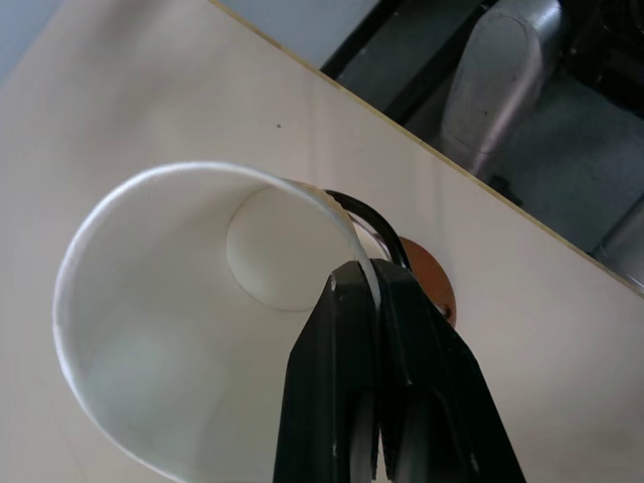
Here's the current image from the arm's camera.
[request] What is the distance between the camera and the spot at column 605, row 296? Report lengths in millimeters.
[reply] 229
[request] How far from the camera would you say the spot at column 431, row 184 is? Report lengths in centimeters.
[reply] 27
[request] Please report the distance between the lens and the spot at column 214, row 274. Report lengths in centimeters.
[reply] 14
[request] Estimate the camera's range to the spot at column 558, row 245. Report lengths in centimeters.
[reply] 24
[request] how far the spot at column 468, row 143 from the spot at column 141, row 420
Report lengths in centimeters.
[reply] 44
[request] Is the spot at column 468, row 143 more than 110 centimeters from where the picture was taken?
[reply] no
